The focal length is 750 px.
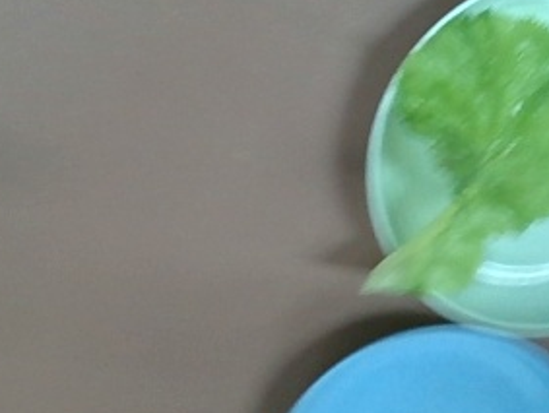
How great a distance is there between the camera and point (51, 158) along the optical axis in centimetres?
40.8

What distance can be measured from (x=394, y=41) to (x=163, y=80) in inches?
5.01

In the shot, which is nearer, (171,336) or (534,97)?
(534,97)

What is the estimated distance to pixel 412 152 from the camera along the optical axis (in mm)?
417

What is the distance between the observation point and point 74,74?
0.40 metres

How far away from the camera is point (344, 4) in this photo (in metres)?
0.41

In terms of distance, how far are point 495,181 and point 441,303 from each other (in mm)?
76

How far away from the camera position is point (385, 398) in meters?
0.46

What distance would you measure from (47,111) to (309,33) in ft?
0.49

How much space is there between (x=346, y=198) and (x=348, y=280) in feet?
0.16

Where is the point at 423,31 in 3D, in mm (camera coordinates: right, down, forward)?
(81, -95, 414)

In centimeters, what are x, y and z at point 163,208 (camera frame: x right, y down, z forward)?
(-6.3, 0.1, 42.3)

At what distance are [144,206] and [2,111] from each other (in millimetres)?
93

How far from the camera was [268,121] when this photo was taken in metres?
0.42

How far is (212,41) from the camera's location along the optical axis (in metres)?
0.40

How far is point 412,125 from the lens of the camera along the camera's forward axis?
0.41 m

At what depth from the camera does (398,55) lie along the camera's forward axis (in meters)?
0.42

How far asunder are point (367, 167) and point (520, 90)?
0.297ft

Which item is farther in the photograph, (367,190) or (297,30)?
(367,190)

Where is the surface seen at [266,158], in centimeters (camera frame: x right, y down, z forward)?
(-0.5, -2.7, 42.2)
